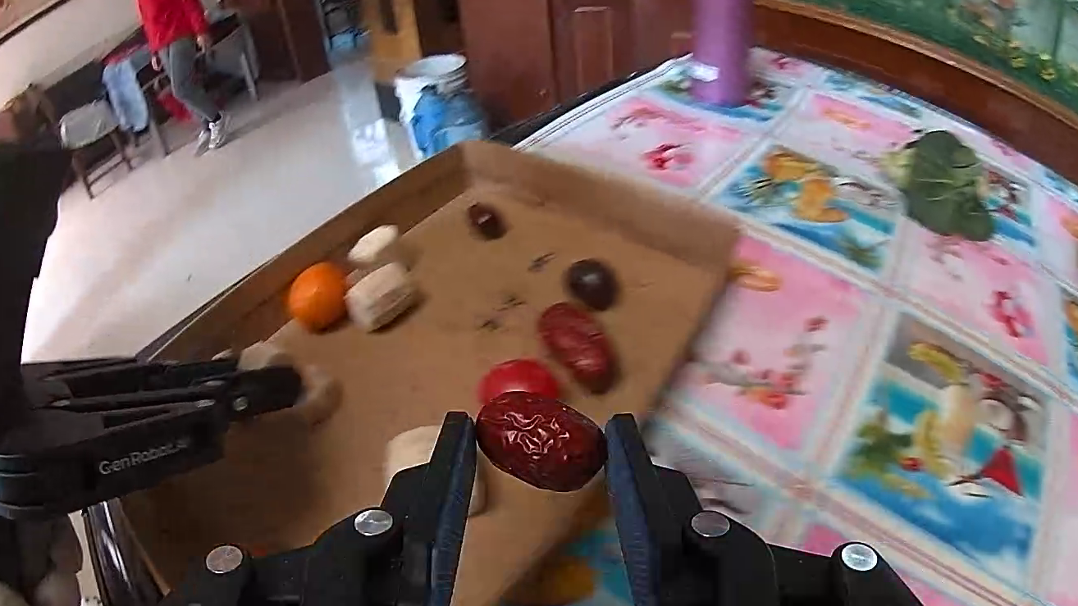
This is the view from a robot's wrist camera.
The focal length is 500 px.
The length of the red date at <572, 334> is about 5 centimeters.
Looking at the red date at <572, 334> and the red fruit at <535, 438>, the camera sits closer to the red fruit.
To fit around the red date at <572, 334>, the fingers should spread 2 centimeters.
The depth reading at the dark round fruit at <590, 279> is 26 centimeters.
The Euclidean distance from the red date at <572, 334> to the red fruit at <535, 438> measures 10 centimeters.
